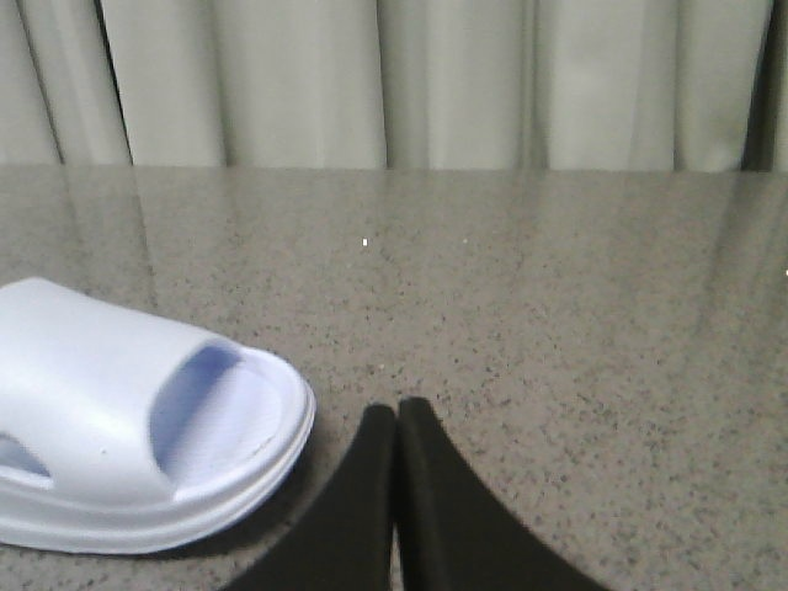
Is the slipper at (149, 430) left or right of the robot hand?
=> left
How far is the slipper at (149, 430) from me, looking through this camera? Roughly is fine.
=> 0.20 meters
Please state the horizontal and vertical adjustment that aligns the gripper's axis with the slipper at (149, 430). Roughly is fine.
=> 0.08 meters to the left; 0.04 meters down
